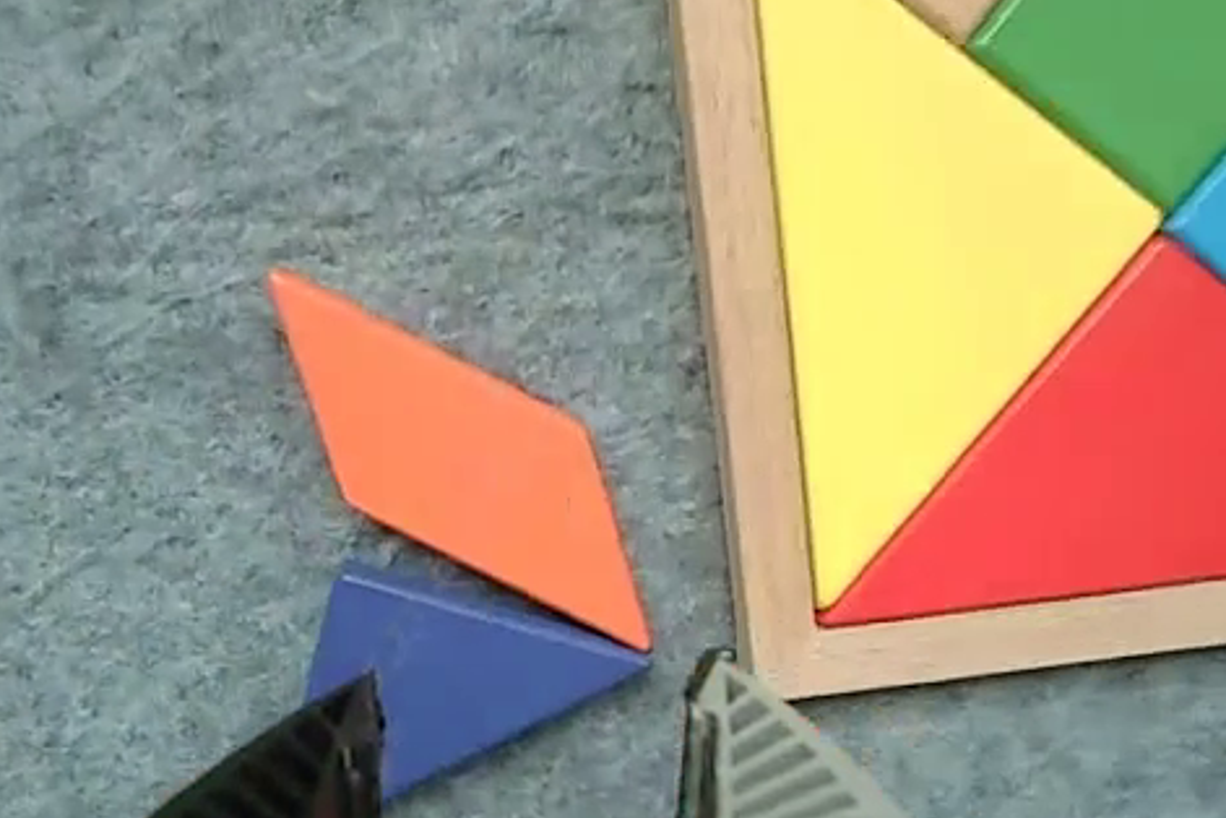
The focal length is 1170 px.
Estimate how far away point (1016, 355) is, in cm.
15.7
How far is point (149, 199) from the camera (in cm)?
16.6
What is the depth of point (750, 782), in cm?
10.3
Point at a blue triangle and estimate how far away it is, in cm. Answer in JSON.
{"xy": [459, 670], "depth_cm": 16.9}
